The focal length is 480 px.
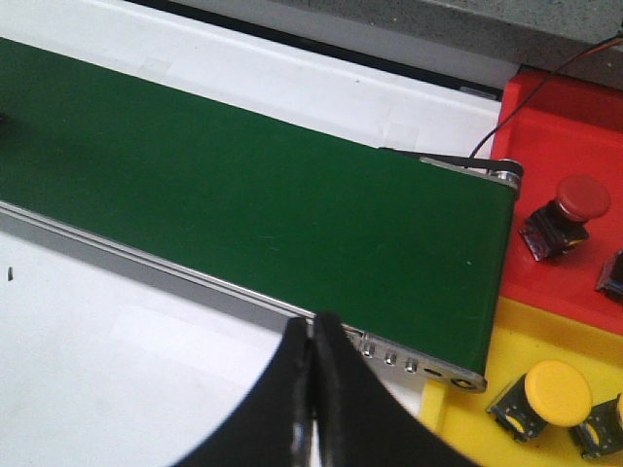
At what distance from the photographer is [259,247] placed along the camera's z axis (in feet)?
1.11

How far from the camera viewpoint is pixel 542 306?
35.8 centimetres

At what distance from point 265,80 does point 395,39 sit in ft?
0.47

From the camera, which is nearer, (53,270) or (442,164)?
(442,164)

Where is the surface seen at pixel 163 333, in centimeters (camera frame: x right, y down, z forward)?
(-11.4, 8.7, 37.7)

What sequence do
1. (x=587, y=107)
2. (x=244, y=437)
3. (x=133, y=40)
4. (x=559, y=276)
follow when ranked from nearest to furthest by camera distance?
1. (x=244, y=437)
2. (x=559, y=276)
3. (x=587, y=107)
4. (x=133, y=40)

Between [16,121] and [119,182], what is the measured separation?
113 mm

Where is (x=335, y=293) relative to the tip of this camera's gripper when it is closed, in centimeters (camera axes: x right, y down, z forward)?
(1.5, 1.6, 20.5)

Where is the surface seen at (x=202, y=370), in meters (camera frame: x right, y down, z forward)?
(-0.079, 0.111, 0.363)

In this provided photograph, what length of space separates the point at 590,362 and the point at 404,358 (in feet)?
0.54

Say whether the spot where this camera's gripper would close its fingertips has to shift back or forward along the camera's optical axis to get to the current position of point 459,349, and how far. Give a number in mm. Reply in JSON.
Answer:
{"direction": "forward", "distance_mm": 187}

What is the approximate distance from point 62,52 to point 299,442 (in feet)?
1.92

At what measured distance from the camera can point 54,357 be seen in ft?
1.20

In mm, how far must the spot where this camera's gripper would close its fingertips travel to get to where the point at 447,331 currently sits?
214

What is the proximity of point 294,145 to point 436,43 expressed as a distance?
0.647ft

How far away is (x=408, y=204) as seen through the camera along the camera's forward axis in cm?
35.8

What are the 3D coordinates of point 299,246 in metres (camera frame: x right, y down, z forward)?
(-0.006, 0.017, 0.339)

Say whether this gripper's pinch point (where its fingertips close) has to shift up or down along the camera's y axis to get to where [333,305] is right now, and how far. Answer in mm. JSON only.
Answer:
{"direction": "down", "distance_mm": 23}

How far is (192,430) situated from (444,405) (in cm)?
18.2

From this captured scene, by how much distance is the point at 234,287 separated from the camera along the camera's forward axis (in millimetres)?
325

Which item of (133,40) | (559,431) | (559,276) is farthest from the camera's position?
(133,40)

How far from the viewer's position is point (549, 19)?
0.43 metres

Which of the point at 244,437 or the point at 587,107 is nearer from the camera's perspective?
the point at 244,437

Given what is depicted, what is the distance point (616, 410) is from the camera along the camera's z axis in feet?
1.00

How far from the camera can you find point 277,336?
1.241 feet

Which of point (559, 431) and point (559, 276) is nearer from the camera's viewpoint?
point (559, 431)

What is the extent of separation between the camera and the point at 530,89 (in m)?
0.48
